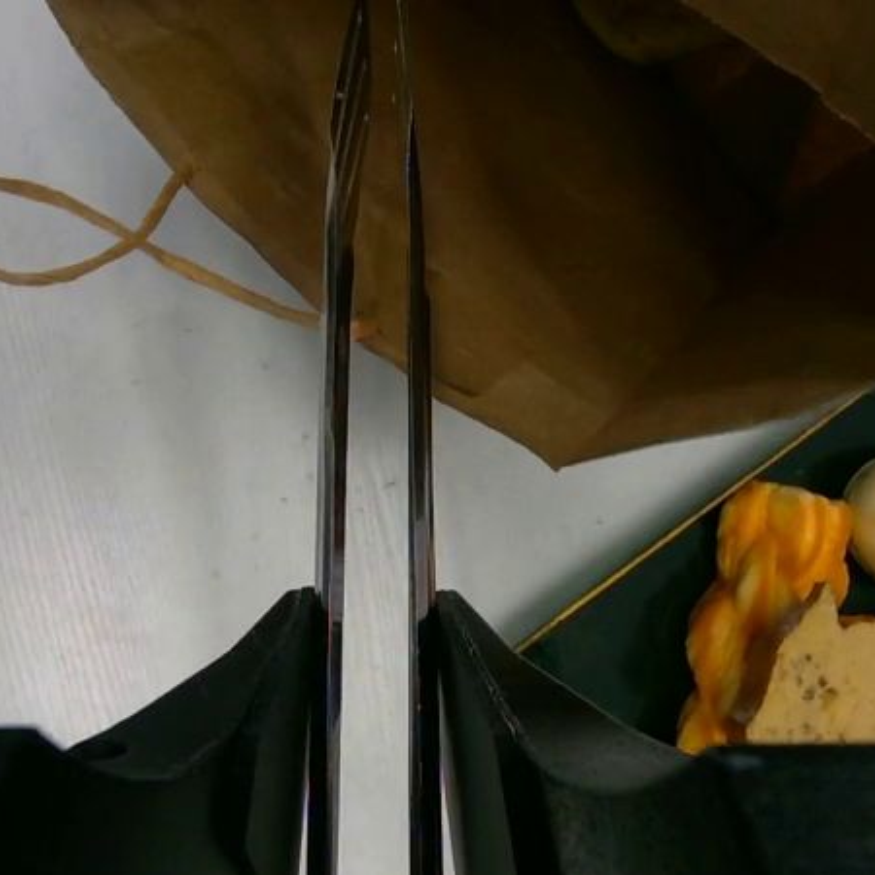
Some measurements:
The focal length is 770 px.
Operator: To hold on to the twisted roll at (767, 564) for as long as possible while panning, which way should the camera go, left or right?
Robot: Right.
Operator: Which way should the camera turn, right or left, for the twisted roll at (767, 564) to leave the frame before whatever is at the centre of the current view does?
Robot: Left.
